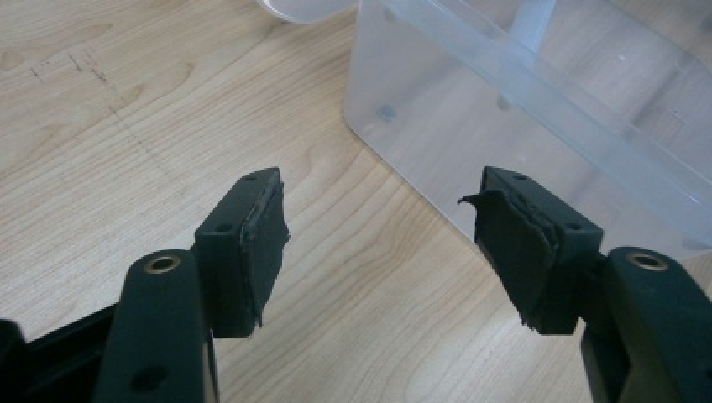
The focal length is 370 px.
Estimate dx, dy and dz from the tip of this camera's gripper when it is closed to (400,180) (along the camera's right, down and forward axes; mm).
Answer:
(21, -8, 107)

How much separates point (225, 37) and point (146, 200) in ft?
0.42

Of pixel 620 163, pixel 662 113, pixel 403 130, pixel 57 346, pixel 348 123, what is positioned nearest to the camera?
pixel 57 346

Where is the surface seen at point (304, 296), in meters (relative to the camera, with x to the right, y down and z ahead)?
(-0.025, 0.046, 0.175)

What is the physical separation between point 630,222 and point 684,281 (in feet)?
0.25

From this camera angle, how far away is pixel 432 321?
0.18 metres

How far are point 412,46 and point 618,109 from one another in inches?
8.38

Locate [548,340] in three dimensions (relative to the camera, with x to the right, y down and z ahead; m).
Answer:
(0.098, 0.071, 0.184)

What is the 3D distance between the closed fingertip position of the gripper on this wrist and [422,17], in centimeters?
7.3

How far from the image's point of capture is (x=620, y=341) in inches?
2.54

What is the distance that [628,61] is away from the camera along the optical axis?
0.999 ft

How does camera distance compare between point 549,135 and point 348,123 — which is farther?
point 348,123

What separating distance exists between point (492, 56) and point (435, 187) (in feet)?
0.28

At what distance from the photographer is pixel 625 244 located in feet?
0.44

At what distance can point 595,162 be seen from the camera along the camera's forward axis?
0.12 metres

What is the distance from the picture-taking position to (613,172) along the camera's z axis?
117mm

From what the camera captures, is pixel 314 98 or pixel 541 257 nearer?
pixel 541 257

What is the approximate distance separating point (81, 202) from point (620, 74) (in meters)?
0.38

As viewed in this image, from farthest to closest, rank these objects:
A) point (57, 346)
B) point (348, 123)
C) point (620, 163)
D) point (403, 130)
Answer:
point (348, 123), point (403, 130), point (620, 163), point (57, 346)

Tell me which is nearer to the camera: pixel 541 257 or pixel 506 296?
pixel 541 257

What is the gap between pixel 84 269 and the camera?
165 mm

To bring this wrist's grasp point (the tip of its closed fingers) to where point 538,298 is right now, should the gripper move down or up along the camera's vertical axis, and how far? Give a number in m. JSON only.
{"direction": "down", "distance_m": 0.026}

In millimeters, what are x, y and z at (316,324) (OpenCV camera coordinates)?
(-18, 58, 170)

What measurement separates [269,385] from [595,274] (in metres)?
0.14

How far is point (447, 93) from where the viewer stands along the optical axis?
15.4cm

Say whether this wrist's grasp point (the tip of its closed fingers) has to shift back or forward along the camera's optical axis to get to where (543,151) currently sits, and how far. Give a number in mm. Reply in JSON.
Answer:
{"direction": "forward", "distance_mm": 29}

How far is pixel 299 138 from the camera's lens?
0.22m
